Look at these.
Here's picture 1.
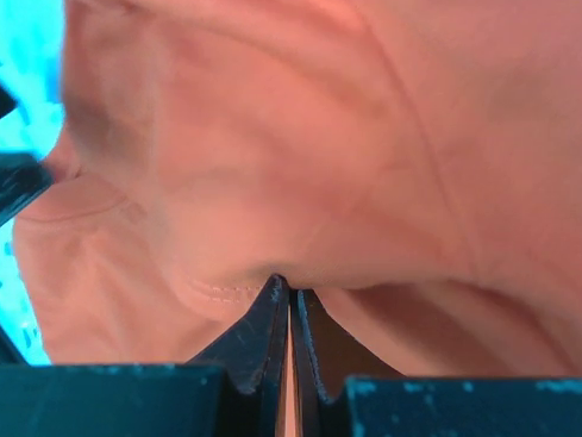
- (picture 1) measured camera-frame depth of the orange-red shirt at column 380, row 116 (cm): 12.6
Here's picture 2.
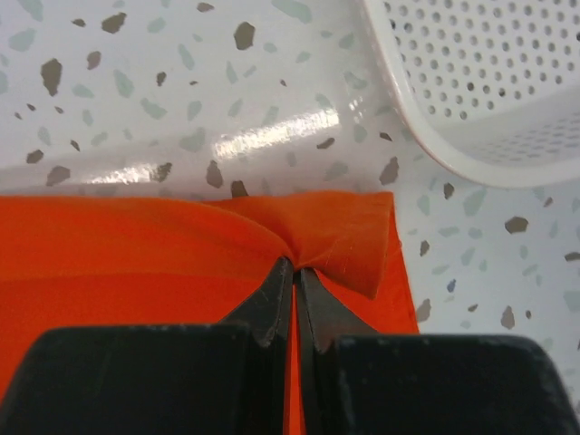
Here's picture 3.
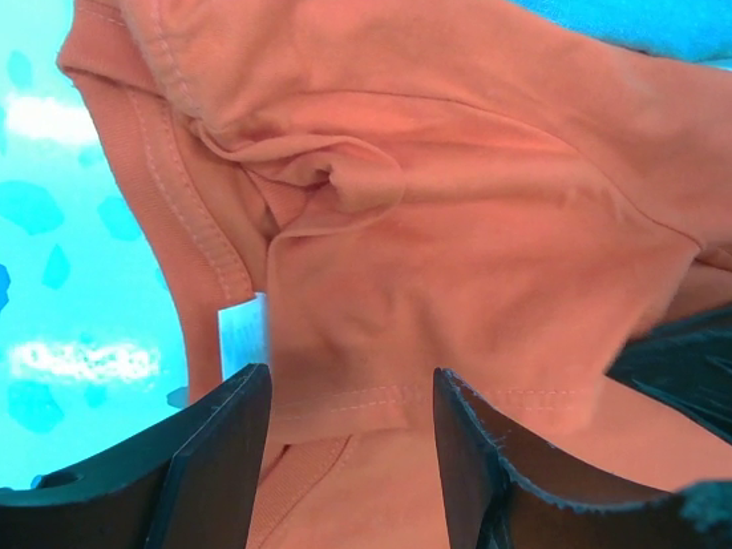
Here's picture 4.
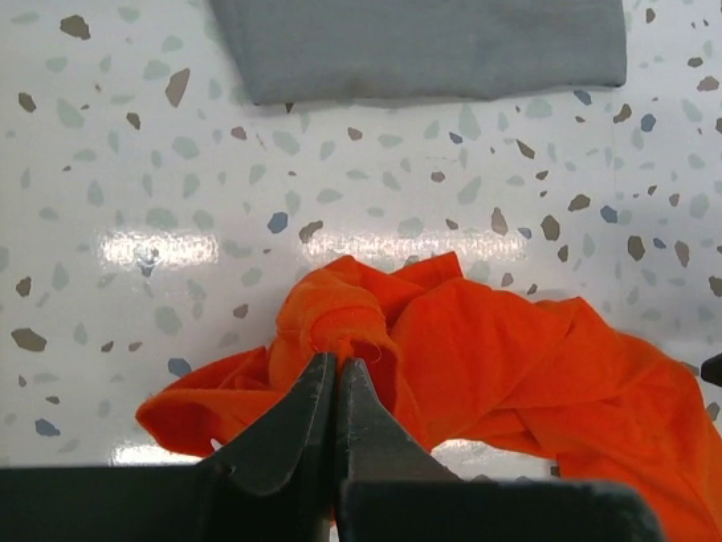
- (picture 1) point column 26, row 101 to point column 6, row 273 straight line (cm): 16.0
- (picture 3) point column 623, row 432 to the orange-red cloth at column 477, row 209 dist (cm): 12.8
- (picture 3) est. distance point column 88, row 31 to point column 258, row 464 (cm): 13.5
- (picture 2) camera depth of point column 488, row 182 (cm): 18.9
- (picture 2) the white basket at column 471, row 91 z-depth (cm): 26.0
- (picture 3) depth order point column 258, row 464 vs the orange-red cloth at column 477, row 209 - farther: orange-red cloth at column 477, row 209
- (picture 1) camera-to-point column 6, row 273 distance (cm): 35.4
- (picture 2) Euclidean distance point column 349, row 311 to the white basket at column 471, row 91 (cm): 23.8
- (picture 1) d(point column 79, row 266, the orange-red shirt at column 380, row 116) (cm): 20.2
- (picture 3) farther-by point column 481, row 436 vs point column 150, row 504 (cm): 2.4
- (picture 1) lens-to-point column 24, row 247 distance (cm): 26.4
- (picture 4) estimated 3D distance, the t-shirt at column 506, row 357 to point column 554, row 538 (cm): 30.4
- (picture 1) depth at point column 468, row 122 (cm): 11.1
